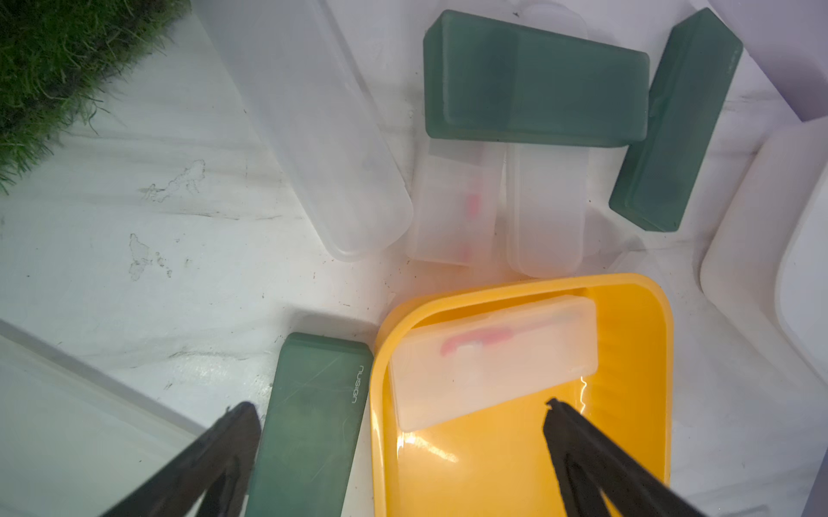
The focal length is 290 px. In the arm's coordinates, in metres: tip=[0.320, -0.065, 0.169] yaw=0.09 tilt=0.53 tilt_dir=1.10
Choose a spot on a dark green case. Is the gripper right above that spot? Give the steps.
Dark green case: pixel (323, 367)
Where the gripper would land: (354, 315)
Offset right in the picture ≈ -0.025 m
Offset up in the picture ≈ -0.028 m
Picture right, in the arm's axes = (cos(yaw), sin(yaw)) = (cos(0.09), sin(0.09)) = (0.996, 0.090)
Picture up, in the arm's axes = (-sin(yaw), cos(yaw)) = (-0.090, 0.996)
Move = offset right · picture right + offset up · picture up = -0.025 · (0.996, 0.090) + (-0.028) · (-0.090, 0.996) = (-0.022, -0.030) m
Goal = tip + move = (0.320, -0.065) + (-0.022, -0.030) = (0.298, -0.095) m
Distance to move = √((-0.022)² + (-0.030)²) = 0.037 m
Lined up (within 0.02 m)? 0.037 ≥ 0.02, so no
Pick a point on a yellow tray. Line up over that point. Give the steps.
Yellow tray: pixel (472, 465)
Where the gripper would land: (354, 315)
Offset right in the picture ≈ 0.110 m
Offset up in the picture ≈ -0.141 m
Picture right, in the arm's axes = (cos(yaw), sin(yaw)) = (cos(0.09), sin(0.09)) = (0.996, 0.090)
Picture up, in the arm's axes = (-sin(yaw), cos(yaw)) = (-0.090, 0.996)
Move = offset right · picture right + offset up · picture up = 0.110 · (0.996, 0.090) + (-0.141) · (-0.090, 0.996) = (0.122, -0.131) m
Goal = tip + move = (0.320, -0.065) + (0.122, -0.131) = (0.442, -0.196) m
Distance to move = √(0.122² + (-0.131)²) = 0.179 m
Lined up to begin with (within 0.02 m)? 0.179 ≥ 0.02, so no
